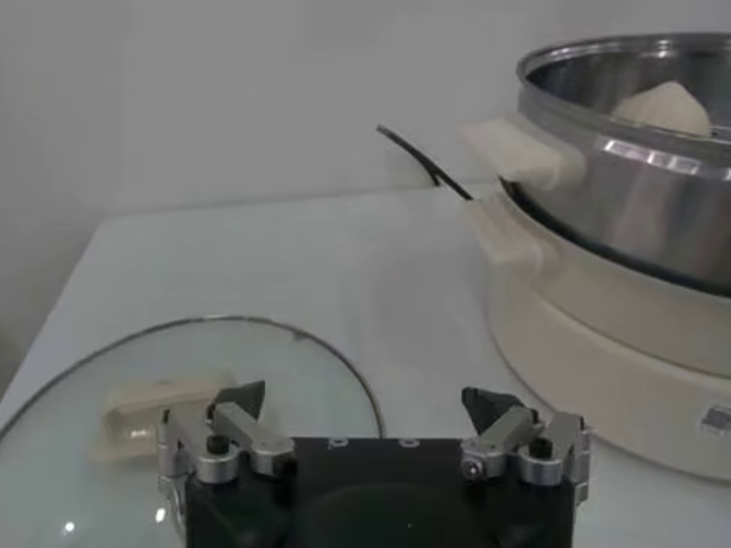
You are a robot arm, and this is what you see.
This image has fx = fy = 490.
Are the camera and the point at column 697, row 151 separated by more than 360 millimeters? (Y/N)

N

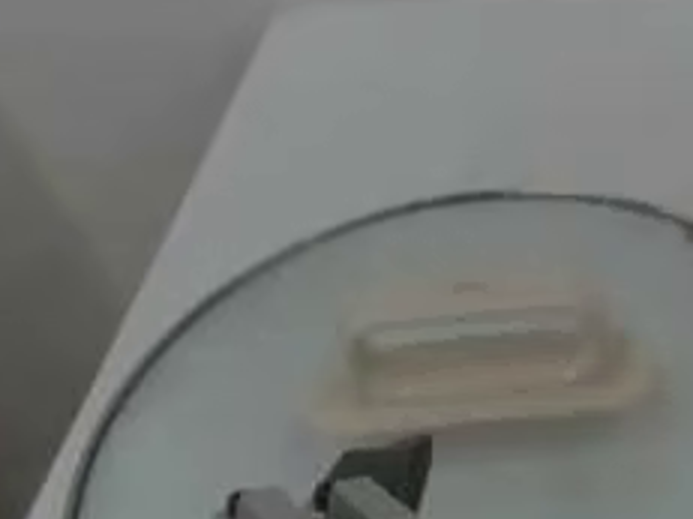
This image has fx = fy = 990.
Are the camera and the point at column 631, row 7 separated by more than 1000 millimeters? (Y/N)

N

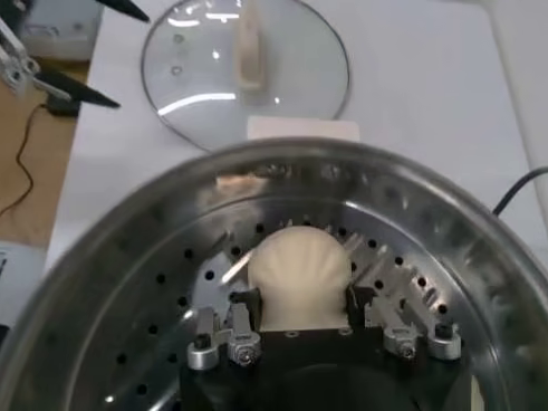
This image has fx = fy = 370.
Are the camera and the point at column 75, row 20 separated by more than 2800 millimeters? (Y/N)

N

